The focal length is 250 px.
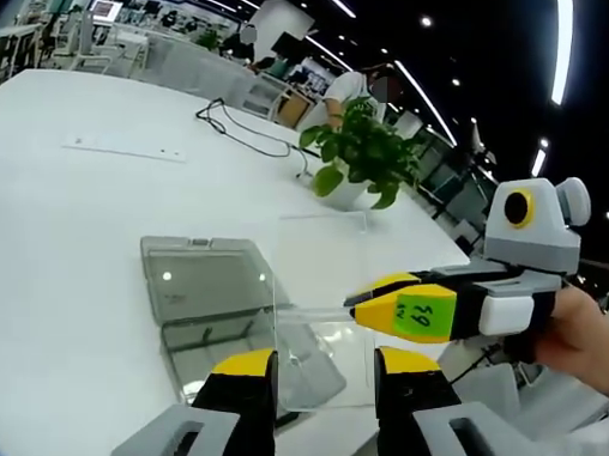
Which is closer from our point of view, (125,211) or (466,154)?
(125,211)

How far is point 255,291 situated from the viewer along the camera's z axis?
29.7 centimetres

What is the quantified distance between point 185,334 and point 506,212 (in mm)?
290

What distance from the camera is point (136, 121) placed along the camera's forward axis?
1.597ft

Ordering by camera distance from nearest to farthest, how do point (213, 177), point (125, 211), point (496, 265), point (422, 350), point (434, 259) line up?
point (496, 265)
point (125, 211)
point (422, 350)
point (213, 177)
point (434, 259)

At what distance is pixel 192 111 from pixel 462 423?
91.7 centimetres

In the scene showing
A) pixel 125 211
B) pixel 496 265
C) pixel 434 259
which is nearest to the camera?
pixel 496 265

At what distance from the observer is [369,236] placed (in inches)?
27.86

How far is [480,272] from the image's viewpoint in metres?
0.131

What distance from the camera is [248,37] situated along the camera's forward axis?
3.001 m

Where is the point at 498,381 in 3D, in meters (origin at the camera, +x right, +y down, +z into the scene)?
(0.274, 0.219, 0.231)

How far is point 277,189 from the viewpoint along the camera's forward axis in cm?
61.2

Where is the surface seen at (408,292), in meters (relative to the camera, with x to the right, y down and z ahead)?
(0.047, 0.029, 0.105)

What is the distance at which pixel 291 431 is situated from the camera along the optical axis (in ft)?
0.642

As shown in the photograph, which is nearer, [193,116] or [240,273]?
[240,273]

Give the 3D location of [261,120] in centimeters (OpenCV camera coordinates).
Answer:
(-20.6, -50.9, 110.8)

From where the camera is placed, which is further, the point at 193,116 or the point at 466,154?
the point at 466,154

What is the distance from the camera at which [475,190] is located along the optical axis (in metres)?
4.443

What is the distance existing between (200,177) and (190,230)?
16.2 cm

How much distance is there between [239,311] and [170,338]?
0.077 m

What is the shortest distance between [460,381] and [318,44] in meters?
6.083

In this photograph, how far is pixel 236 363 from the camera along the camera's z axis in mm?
90

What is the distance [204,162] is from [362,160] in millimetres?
389
